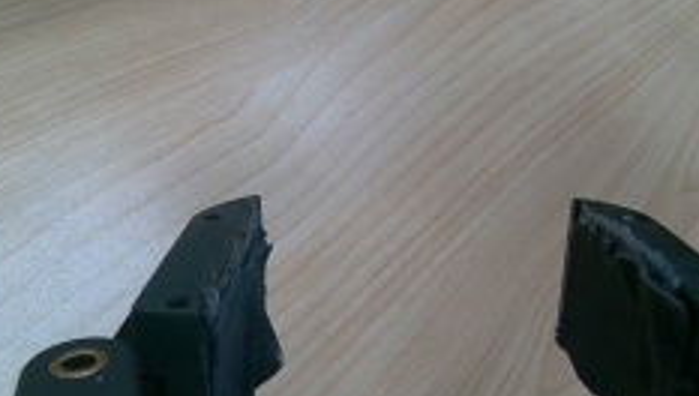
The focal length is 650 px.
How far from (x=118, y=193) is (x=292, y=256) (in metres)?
0.049

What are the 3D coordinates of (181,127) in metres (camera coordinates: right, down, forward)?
(-0.048, -0.020, 0.187)

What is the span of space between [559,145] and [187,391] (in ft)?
0.686

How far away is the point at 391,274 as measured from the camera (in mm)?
195

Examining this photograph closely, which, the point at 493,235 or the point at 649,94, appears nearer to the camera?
the point at 493,235

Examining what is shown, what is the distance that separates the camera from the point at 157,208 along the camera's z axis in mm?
174

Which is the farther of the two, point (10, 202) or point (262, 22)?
point (262, 22)

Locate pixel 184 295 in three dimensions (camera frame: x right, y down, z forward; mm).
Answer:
(-19, 11, 74)

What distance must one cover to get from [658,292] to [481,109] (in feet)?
0.554

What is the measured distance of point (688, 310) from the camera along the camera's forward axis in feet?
0.241

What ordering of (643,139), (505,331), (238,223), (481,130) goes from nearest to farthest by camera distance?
(238,223) → (505,331) → (481,130) → (643,139)

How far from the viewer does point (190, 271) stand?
0.080m

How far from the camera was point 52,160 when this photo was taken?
0.167 m

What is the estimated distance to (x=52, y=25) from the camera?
0.184m

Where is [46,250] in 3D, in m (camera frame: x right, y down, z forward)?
(-0.073, 0.013, 0.157)

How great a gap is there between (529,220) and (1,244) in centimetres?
16.4

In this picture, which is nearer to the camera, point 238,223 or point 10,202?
point 238,223

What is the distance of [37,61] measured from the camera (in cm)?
17.7

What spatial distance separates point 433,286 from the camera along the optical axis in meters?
0.199

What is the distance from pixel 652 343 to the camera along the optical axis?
0.079 m

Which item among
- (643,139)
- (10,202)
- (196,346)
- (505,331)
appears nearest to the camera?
(196,346)

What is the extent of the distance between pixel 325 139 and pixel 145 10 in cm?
6.6

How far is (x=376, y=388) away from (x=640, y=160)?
0.525 ft
